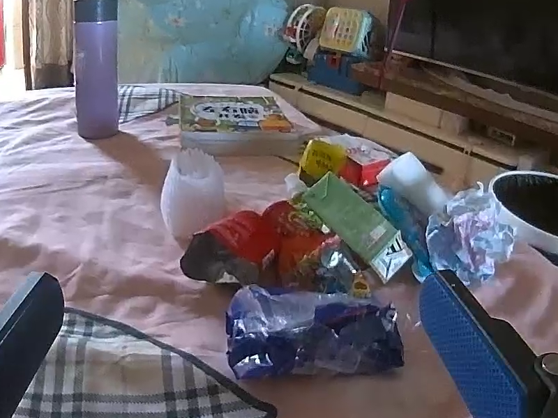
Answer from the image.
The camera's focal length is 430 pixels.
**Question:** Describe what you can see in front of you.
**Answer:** A pile of crumpled wrappers, a green carton and other packaging lies on a pink cloth, with a plaid fabric showing near my gripper. A purple bottle, a white cup-like object with a jagged rim and a flat box or book with a colourful printed cover stand behind or beside the pile. Further back there is a long low cabinet with a dark screen above it.

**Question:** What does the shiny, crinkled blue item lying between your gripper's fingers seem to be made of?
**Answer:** It seems to be made of thin plastic film.

**Question:** So how far away from us is the crumpled foil ball at (468, 235) in this picture? Answer in a sentence.
**Answer:** The distance between the camera and the crumpled foil ball at (468, 235) comes out to 0.330 m.

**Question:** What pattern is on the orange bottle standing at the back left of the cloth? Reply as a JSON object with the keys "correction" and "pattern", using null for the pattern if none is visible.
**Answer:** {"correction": "The bottle at the back left is purple, not orange.", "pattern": null}

